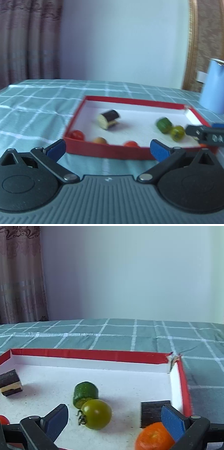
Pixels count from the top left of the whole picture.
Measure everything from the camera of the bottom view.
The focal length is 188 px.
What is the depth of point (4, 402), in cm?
24.4
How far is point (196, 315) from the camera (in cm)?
96.4
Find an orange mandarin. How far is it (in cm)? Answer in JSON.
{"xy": [153, 441], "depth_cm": 15.0}
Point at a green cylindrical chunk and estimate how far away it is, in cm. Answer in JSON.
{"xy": [85, 393], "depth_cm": 22.4}
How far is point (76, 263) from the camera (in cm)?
109.8
